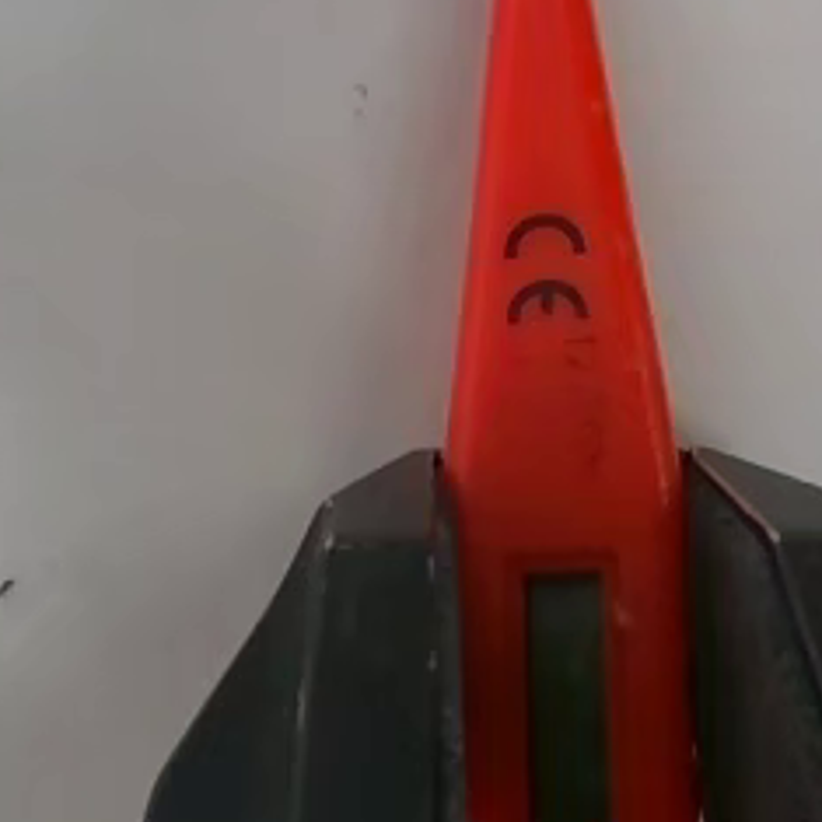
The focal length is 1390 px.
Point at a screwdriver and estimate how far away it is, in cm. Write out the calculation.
Location: (564, 477)
Endpoints: (442, 462), (676, 455)
Span in the image = sqrt((676 - 442)**2 + (462 - 455)**2) = 234 px
Physical span ~ 1.5 cm
Depth = focal length * physical span / span in the image = 1390 * 1.5 / 234 = 8.9 cm
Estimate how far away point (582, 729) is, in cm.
8.8
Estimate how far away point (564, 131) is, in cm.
9.7
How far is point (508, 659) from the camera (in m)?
0.089
